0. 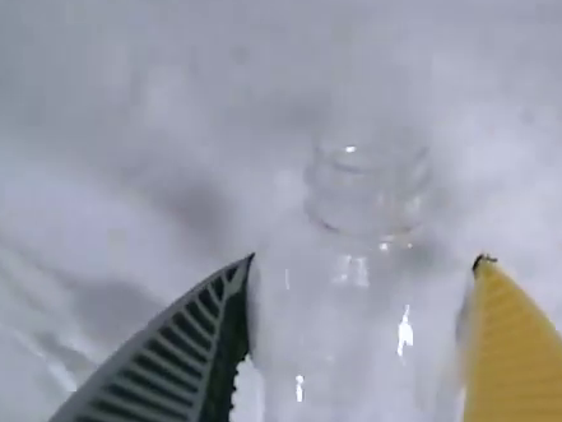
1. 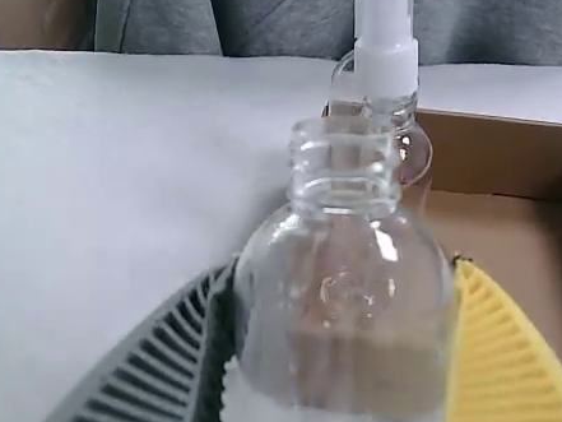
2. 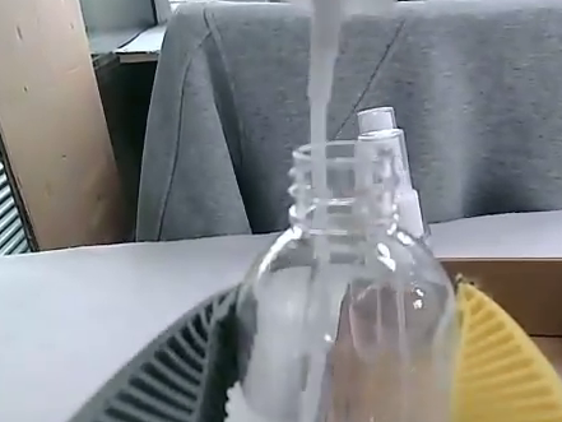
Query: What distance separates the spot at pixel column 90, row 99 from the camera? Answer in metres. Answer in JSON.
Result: {"estimate_m": 1.407}
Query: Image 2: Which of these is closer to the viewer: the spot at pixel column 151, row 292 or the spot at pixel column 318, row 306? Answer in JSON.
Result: {"estimate": "spot at pixel column 318, row 306"}
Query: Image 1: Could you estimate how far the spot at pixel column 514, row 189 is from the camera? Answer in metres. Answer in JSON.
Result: {"estimate_m": 0.354}
